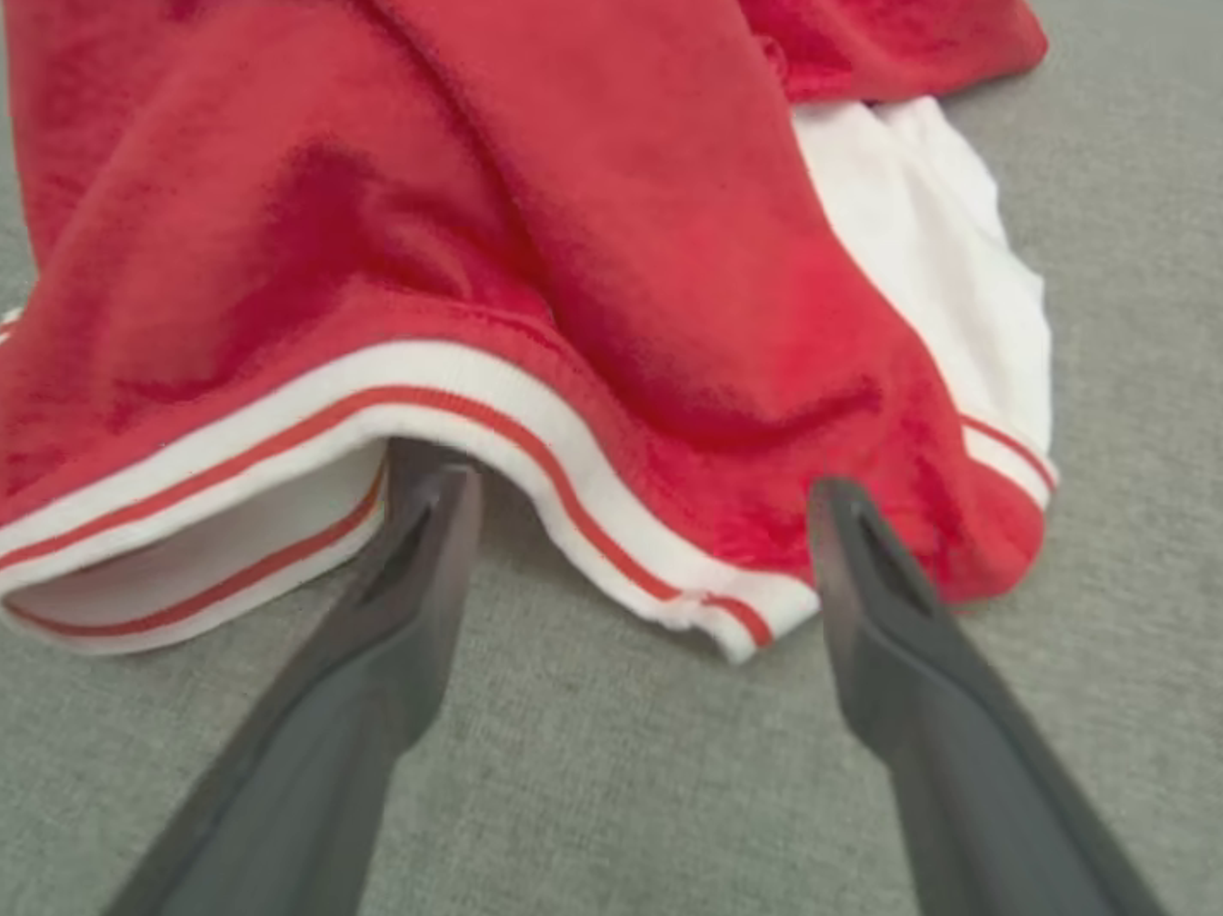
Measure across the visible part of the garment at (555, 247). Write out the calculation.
Real size ≈ 18.9 cm
Edge pixels: (32, 242), (1007, 253)
Size in the image = √((1007 - 32)² + (253 - 242)²) = 975 px
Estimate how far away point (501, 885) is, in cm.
13.1
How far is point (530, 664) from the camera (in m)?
0.148
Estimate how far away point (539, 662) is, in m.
0.148
